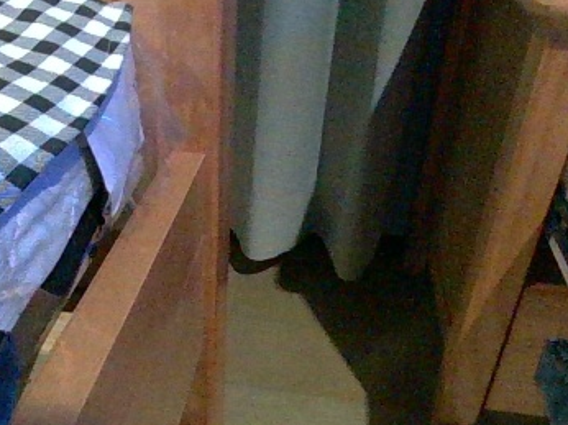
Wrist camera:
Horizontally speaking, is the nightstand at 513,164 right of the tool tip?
yes
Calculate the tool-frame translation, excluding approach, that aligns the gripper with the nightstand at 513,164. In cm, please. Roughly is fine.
right by 21 centimetres; down by 13 centimetres
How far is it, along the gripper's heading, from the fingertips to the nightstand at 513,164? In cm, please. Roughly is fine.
around 35 centimetres
